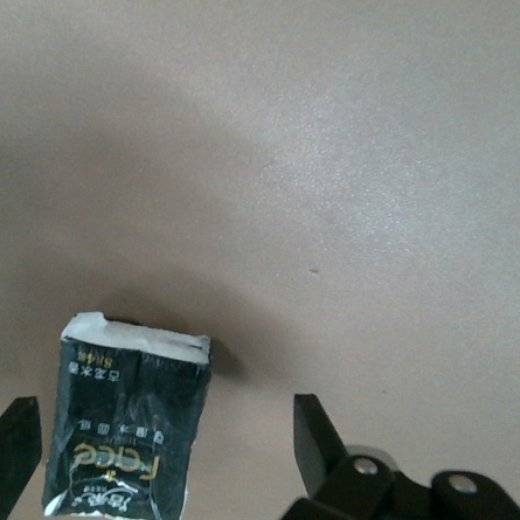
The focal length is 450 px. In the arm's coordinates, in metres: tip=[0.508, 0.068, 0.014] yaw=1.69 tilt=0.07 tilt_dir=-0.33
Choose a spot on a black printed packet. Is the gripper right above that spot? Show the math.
Black printed packet: at (132, 380)
Spot straight below the gripper: (167, 405)
Error right in the image: about -0.010 m
Error up in the image: about 0.014 m
Image right, in the arm's axes = (cos(yaw), sin(yaw)) = (cos(1.69), sin(1.69)) = (-0.119, 0.993)
Image up, in the arm's axes = (-sin(yaw), cos(yaw)) = (-0.993, -0.119)
Move = error right * image right + error up * image up = -0.010 * (-0.119, 0.993) + 0.014 * (-0.993, -0.119) = (-0.013, -0.012) m
New position = tip + move = (0.508, 0.068) + (-0.013, -0.012) = (0.495, 0.056) m
Length of the move = sqrt((-0.013)^2 + (-0.012)^2) = 0.018 m
Lined up (within 0.02 m)? 0.018 < 0.02, so yes
